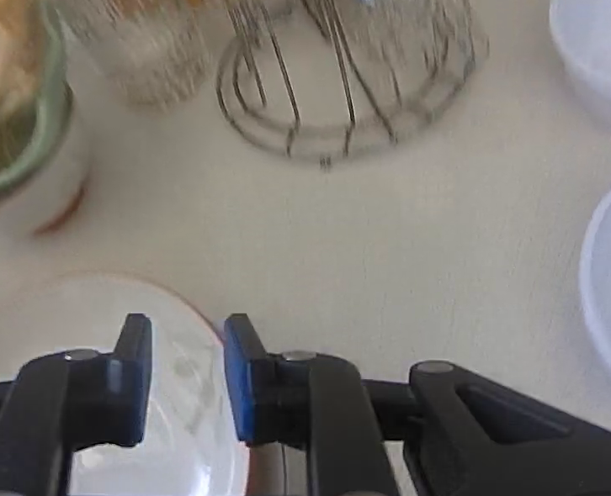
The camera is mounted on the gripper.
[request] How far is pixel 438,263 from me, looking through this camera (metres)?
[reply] 0.297
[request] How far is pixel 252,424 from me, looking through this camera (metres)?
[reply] 0.096
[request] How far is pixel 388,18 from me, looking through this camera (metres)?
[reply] 0.282
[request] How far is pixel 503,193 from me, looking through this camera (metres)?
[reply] 0.307
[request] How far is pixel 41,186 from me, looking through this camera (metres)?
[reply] 0.321
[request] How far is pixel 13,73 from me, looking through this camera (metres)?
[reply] 0.271
